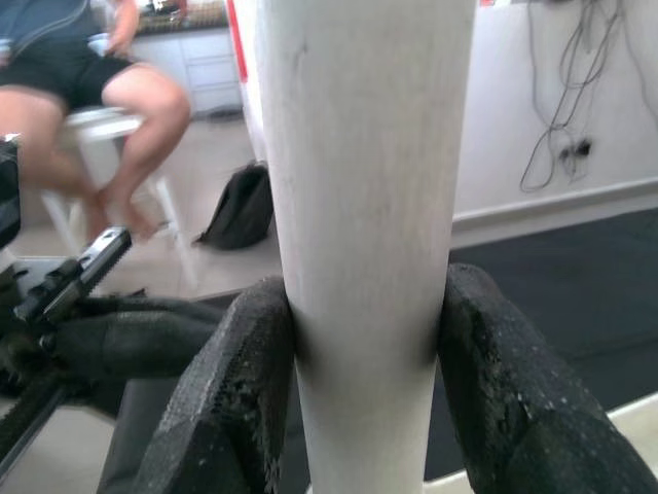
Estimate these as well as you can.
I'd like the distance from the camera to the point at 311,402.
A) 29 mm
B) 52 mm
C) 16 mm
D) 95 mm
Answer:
D)
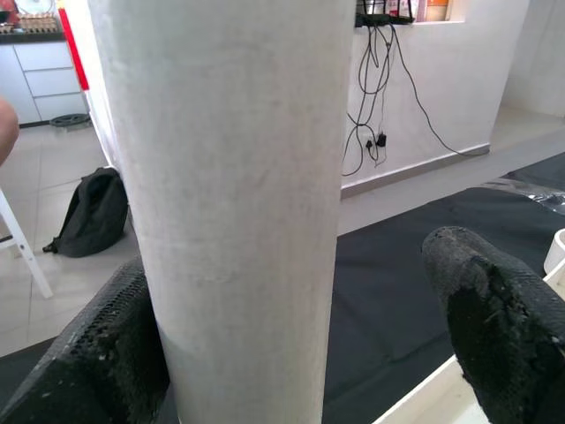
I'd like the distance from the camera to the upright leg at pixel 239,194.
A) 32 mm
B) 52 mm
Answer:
B)
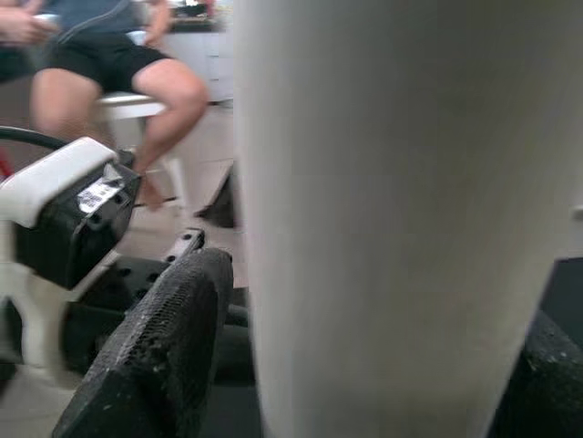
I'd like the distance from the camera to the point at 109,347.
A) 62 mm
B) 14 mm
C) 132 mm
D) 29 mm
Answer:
A)
